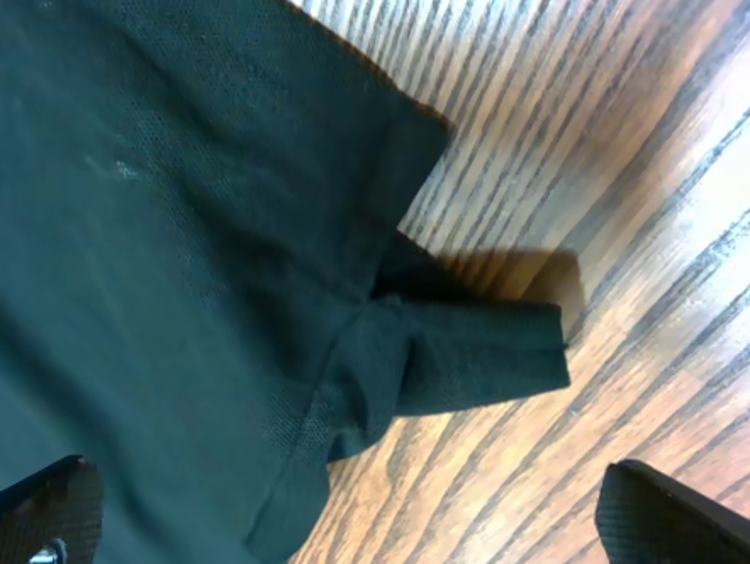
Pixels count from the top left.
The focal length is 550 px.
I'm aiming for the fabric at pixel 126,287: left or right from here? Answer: Left
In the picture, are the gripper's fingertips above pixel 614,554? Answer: Yes
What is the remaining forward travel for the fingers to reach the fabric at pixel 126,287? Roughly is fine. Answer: 8 centimetres
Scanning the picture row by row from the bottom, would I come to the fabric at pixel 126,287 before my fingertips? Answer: No
